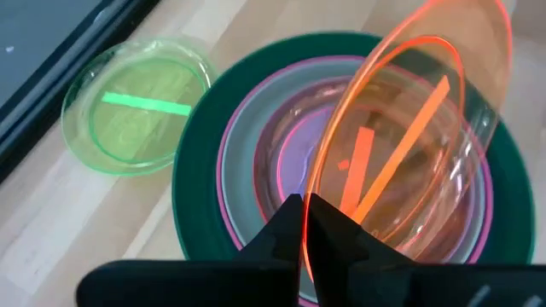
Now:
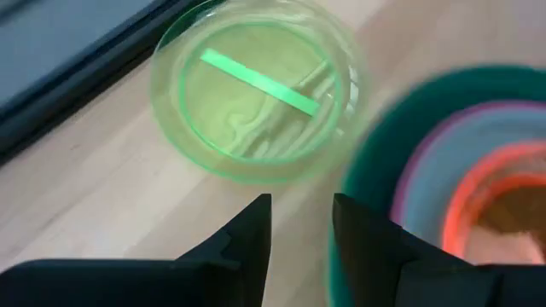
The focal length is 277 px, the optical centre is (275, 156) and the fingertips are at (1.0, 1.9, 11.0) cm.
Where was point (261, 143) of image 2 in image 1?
[154, 145]
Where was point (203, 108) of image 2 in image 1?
[109, 134]
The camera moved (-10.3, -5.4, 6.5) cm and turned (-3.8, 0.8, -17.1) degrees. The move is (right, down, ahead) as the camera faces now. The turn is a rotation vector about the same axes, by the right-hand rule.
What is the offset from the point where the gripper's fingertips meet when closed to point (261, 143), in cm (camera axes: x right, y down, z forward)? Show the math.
In image 1: (154, 145)
Lens distortion: small
With the camera's turn undone = (154, 145) rotated by (3.8, -0.8, 17.1) degrees = (160, 90)
Shift in x = 160 - 261 = -101 px
Pixels from centre = 160 - 275 = -115 px
Depth = (focal length * move right - pixels from centre * move ahead) / shift = (277 * (-10.3) - (-115) * 6.5) / (-101) = (-2853.1 - (-747.5)) / (-101) = -2105.6 / (-101) = 20.8 cm
Right of the camera = (x - centre x) * depth / focal length = (261 - 275) * 20.8 / 277 = -1.1 cm
Down from the camera = (y - centre y) * depth / focal length = (143 - 156) * 20.8 / 277 = -1.0 cm
Offset = (right, down, depth) - fingertips = (-1.1, -1.0, 20.8) - (1.0, 1.9, 11.0) = (-2.1, -2.9, 9.8) cm
Between the fingers? no
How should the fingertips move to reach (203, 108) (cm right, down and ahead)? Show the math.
In image 1: (109, 134)
Lens distortion: small
With the camera's turn undone = (109, 134) rotated by (3.8, -0.8, 17.1) degrees = (118, 66)
Shift in x = 118 - 203 = -85 px
Pixels from centre = 118 - 275 = -157 px
Depth = (focal length * move right - pixels from centre * move ahead) / shift = (277 * (-10.3) - (-157) * 6.5) / (-85) = (-2853.1 - (-1020.5)) / (-85) = -1832.6 / (-85) = 21.6 cm
Right of the camera = (x - centre x) * depth / focal length = (203 - 275) * 21.6 / 277 = -5.6 cm
Down from the camera = (y - centre y) * depth / focal length = (108 - 156) * 21.6 / 277 = -3.7 cm
Offset = (right, down, depth) - fingertips = (-5.6, -3.7, 21.6) - (1.0, 1.9, 11.0) = (-6.6, -5.6, 10.6) cm
Between the fingers? no
